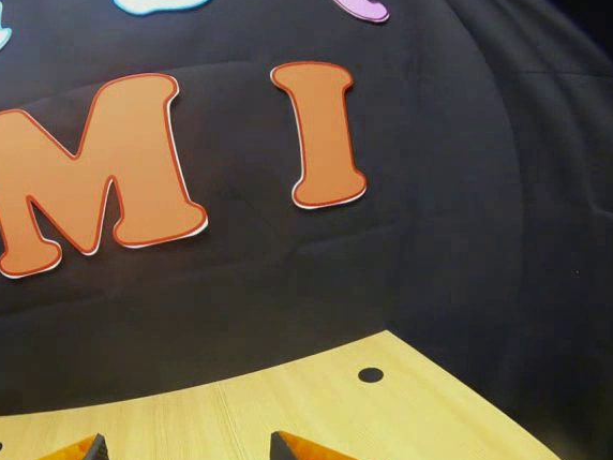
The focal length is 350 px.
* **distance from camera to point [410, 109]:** 69.1cm
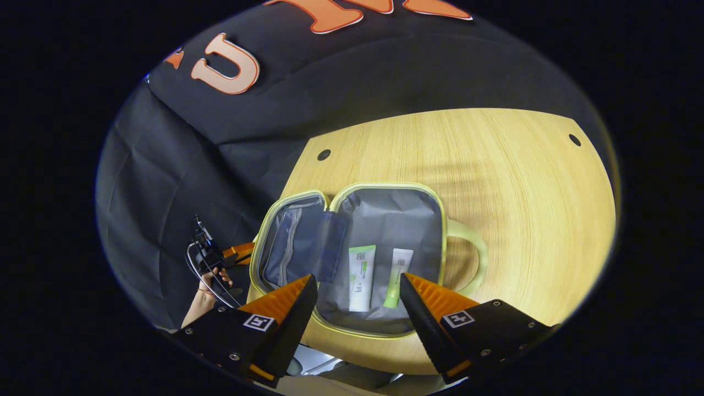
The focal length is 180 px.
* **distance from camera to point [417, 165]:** 40.2cm
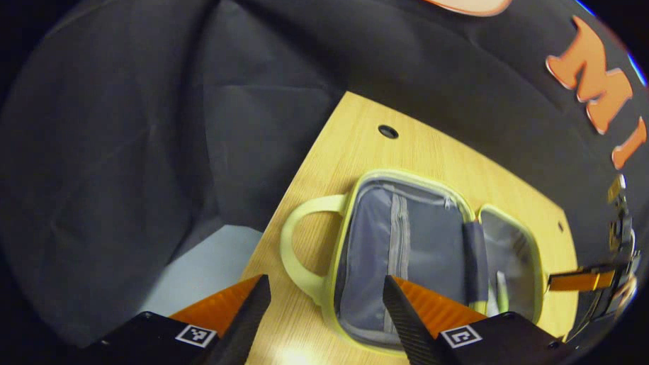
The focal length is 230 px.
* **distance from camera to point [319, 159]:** 43.1cm
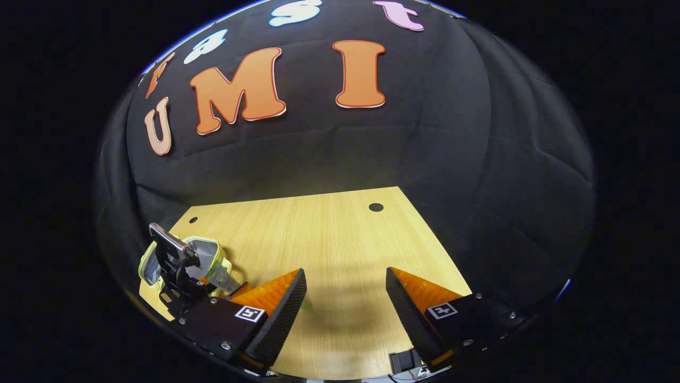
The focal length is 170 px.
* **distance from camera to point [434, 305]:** 7.4cm
